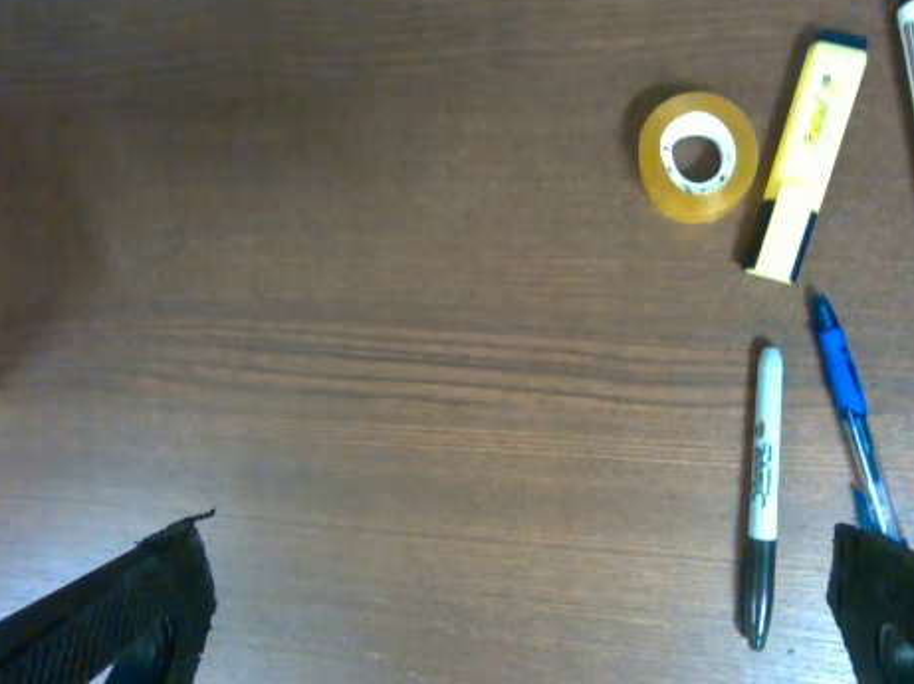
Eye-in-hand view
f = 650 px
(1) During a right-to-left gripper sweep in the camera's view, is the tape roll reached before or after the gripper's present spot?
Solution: before
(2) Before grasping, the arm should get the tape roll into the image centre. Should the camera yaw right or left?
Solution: right
